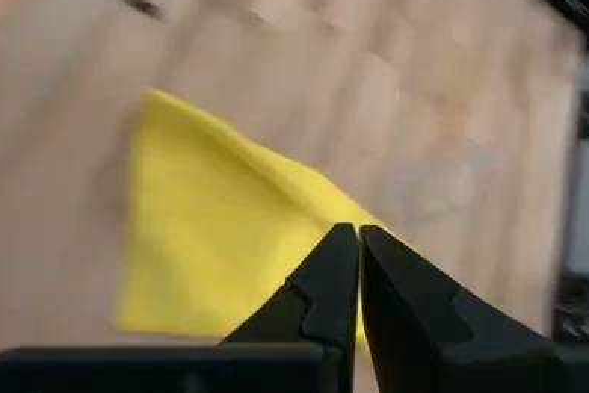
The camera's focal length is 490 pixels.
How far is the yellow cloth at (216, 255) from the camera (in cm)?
38.1
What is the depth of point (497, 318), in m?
0.065
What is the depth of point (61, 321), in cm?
33.2
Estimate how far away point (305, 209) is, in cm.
42.0
